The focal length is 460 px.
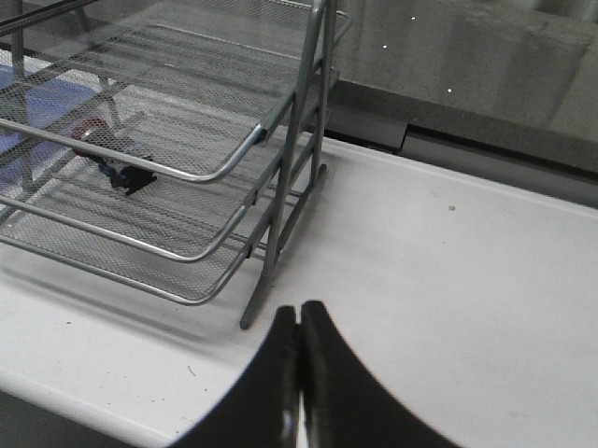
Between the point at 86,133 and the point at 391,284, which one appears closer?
the point at 86,133

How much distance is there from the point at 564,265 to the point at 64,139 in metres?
0.530

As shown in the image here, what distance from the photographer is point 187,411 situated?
0.354 meters

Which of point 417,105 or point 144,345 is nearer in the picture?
point 144,345

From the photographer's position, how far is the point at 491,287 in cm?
49.3

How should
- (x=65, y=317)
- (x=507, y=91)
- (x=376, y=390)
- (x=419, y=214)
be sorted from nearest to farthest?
(x=376, y=390) < (x=65, y=317) < (x=419, y=214) < (x=507, y=91)

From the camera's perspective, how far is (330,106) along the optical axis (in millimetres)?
657

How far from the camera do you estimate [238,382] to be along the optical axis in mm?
78

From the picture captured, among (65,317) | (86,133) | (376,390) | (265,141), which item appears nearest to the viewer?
(376,390)

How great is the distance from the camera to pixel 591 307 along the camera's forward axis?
1.606 ft

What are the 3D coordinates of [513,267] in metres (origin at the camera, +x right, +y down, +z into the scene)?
(0.245, 0.061, 0.522)

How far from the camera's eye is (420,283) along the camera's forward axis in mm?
486

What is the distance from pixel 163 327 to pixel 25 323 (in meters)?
0.113

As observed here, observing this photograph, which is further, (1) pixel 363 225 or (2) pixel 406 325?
(1) pixel 363 225

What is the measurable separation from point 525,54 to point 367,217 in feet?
1.568

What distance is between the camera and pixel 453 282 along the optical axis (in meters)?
0.493

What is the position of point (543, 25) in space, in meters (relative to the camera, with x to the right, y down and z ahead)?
(0.504, -0.383, 0.947)

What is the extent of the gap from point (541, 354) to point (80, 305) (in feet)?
1.396

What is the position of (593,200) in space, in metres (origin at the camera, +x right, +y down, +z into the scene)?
(0.402, -0.018, 0.628)

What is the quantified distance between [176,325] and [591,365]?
38.5cm

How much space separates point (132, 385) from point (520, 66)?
0.724 m

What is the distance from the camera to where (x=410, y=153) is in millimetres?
671

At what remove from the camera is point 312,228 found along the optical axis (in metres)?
0.531
